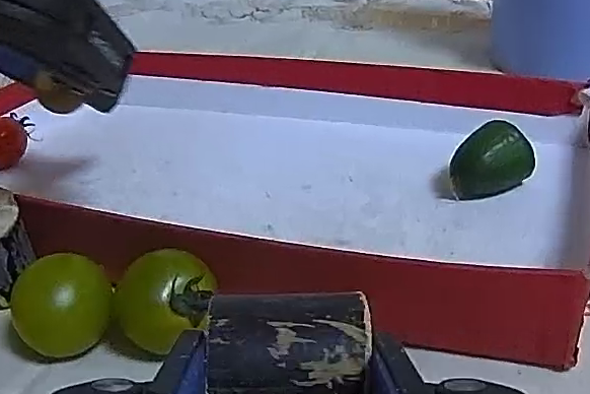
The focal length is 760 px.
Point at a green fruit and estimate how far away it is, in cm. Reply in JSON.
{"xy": [61, 300], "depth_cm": 22.9}
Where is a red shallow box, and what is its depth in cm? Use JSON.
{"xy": [303, 176], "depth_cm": 36.3}
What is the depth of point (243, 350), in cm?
13.3
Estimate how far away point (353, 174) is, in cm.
36.0
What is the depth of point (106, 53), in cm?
24.8
